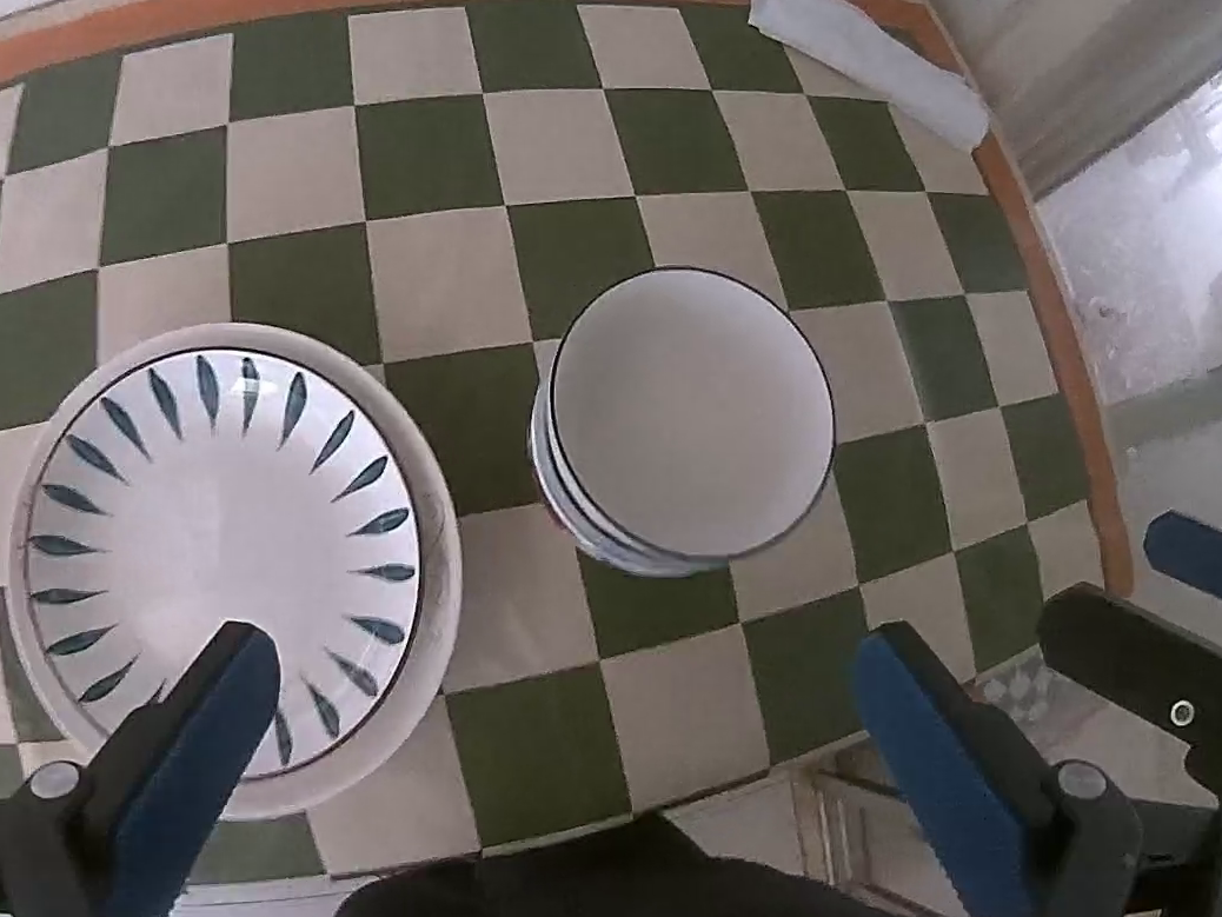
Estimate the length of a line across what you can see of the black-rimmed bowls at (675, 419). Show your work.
Actual span: about 11.1 cm
Endpoints: (590, 301), (768, 547)
Span in the image = sqrt((768 - 590)^2 + (547 - 301)^2) = 304 px
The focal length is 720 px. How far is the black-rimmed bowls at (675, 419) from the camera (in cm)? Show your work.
Depth = focal length * actual span / span in the image = 720 * 11.1 / 304 = 26.3 cm
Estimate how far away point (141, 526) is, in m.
0.281
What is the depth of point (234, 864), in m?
0.266
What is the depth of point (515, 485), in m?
0.343
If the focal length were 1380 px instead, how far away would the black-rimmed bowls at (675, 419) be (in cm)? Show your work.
Depth = focal length * actual span / span in the image = 1380 * 11.1 / 304 = 50.4 cm
